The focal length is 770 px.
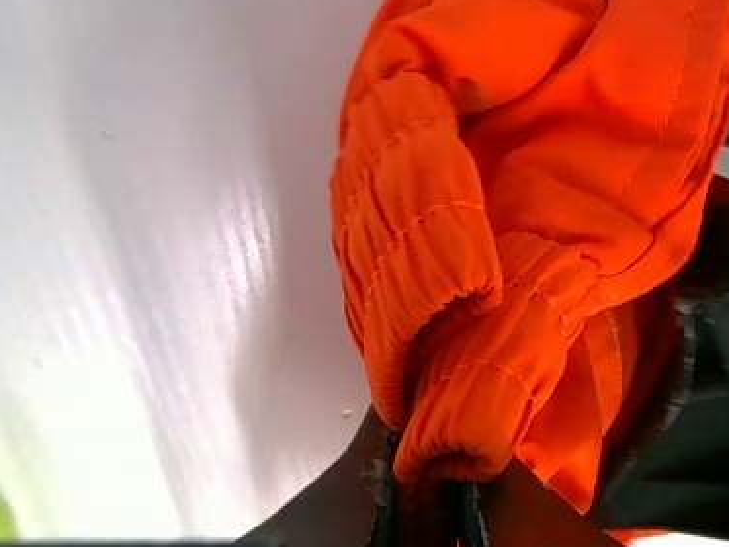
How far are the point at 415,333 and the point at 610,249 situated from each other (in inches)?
2.06

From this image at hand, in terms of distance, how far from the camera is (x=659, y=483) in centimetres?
24.2

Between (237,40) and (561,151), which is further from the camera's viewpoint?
(237,40)

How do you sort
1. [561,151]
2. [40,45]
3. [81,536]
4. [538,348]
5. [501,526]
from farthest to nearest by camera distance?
[81,536] > [40,45] > [561,151] > [538,348] > [501,526]

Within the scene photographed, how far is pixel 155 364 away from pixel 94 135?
0.239 ft

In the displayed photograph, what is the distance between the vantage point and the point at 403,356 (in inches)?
4.72

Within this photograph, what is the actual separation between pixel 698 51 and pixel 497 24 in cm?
4.4

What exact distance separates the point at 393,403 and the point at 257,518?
175 mm

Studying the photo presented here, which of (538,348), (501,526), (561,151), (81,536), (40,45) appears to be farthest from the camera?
(81,536)

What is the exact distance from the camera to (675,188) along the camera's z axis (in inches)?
6.20

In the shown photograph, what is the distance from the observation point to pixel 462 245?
120 millimetres

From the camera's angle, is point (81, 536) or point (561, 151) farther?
point (81, 536)

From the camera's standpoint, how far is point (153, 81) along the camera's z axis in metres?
0.216

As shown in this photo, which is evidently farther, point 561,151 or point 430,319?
point 561,151

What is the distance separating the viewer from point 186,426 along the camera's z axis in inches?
10.14

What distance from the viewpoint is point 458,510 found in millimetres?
85

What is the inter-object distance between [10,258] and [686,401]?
20.4cm

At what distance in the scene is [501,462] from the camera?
10.0cm

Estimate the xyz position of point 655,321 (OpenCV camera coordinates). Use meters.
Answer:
(0.095, 0.016, 0.240)

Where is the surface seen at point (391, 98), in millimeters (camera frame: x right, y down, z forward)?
(5, -32, 143)

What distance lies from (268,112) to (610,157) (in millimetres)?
104

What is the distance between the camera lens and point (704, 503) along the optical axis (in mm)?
238

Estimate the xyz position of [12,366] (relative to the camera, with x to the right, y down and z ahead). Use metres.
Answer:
(-0.105, 0.028, 0.239)
